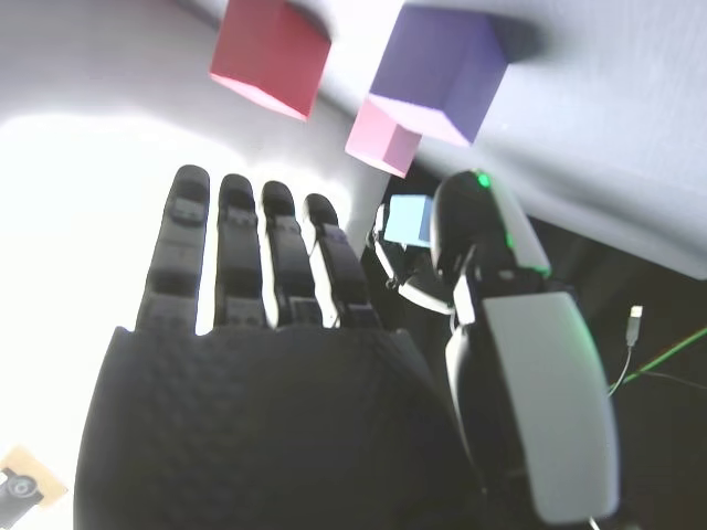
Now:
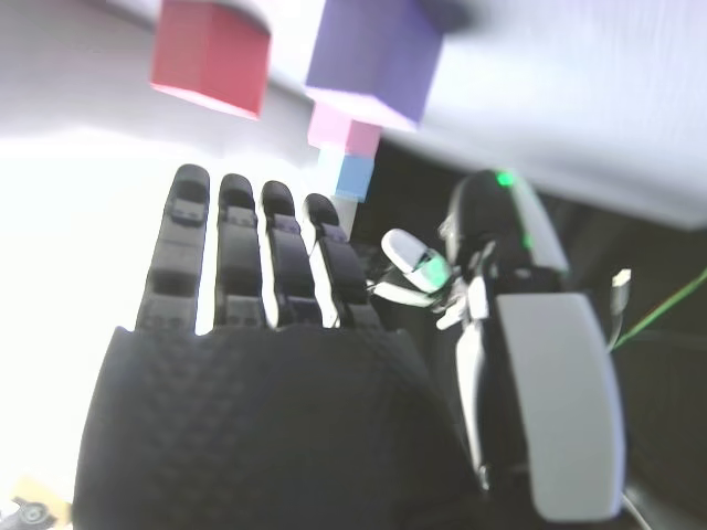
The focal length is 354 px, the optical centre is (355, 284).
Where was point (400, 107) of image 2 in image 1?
[460, 125]
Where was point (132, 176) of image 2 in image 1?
[167, 161]
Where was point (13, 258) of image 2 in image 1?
[40, 227]
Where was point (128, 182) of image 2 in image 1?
[162, 167]
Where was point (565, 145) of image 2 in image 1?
[597, 181]
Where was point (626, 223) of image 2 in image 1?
[640, 267]
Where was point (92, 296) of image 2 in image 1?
[110, 274]
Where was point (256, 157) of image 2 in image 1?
[288, 158]
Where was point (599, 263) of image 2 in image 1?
[608, 303]
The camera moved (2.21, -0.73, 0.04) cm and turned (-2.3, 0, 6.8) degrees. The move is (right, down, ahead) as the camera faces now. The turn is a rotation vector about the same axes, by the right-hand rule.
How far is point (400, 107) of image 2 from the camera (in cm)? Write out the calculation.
In image 1: (460, 125)
Lens distortion: small
With the camera's turn undone = (460, 125) rotated by (2.3, 0, -6.8) degrees = (441, 96)
Parallax in x = 441 - 400 = 41 px
Pixels from centre = 441 - 355 = 86 px
Depth = (focal length * move right - pixels from centre * move ahead) / parallax = (354 * 2.21 - 86 * 0.04) / 41 = (782.34 - 3.44) / 41 = 778.9 / 41 = 19.0 cm
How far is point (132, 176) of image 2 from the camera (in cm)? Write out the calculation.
In image 1: (167, 161)
Lens distortion: too large to triangulate
Estimated depth ≈ 39.4 cm
